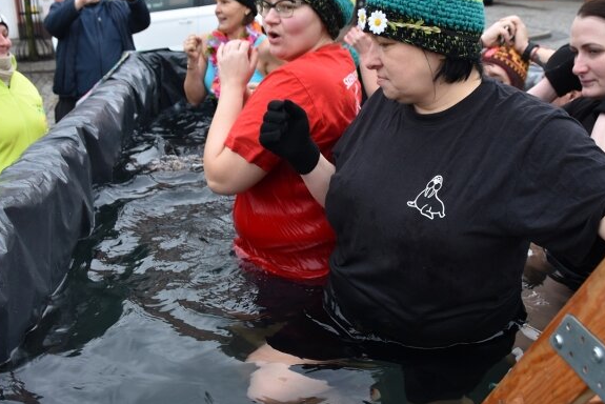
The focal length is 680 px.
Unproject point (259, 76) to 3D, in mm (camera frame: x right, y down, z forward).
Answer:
(-245, -715, 3857)

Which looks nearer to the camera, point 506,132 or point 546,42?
point 506,132

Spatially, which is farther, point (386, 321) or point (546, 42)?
point (546, 42)

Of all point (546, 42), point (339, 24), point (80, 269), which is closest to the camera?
point (339, 24)

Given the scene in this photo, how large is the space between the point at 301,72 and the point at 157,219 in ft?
5.82

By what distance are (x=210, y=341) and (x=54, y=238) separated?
0.98 metres

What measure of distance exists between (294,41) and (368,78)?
561mm

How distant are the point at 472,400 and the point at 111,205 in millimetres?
2484

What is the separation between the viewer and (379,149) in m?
2.01

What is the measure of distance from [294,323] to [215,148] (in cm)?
69

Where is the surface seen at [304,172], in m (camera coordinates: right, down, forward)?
(0.01, -0.10, 2.19)

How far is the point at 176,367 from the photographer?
7.71 feet

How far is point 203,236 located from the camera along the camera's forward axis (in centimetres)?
350

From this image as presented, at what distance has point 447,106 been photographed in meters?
1.94

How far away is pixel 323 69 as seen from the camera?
91.3 inches

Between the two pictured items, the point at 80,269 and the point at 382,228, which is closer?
the point at 382,228

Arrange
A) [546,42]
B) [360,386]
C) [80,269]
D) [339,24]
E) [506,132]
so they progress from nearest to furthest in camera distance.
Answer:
[506,132] → [360,386] → [339,24] → [80,269] → [546,42]

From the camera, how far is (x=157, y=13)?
1220 cm

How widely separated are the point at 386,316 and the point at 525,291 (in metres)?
1.09

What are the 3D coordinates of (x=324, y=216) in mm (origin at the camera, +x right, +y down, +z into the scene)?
(80, 52, 2481)

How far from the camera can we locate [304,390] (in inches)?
85.2

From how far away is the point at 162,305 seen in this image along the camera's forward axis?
2.78m

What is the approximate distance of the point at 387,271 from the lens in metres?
1.98
